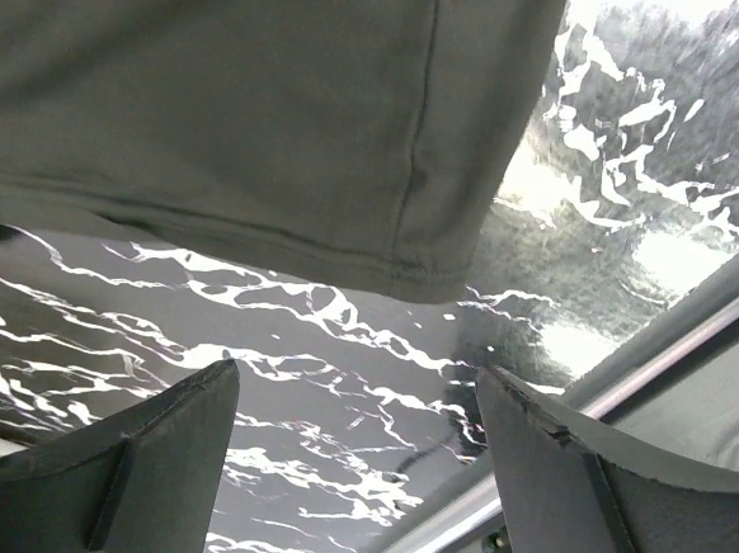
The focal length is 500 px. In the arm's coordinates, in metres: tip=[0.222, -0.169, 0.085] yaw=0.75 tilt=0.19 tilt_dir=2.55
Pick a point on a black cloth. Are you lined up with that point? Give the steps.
Black cloth: pixel (318, 140)
Where the gripper would land: (367, 248)
Offset right in the picture ≈ -0.019 m
Offset up in the picture ≈ 0.044 m
Picture right, in the arm's axes = (cos(yaw), sin(yaw)) = (cos(0.75), sin(0.75)) = (0.732, 0.682)
Picture up, in the arm's axes = (-sin(yaw), cos(yaw)) = (-0.682, 0.732)
Move = offset right × picture right + offset up × picture up = -0.019 × (0.732, 0.682) + 0.044 × (-0.682, 0.732) = (-0.044, 0.019) m
Goal = tip + move = (0.222, -0.169) + (-0.044, 0.019) = (0.178, -0.150) m
Length of the move = √((-0.044)² + 0.019²) = 0.048 m
Lined up (within 0.02 m)? 0.048 ≥ 0.02, so no
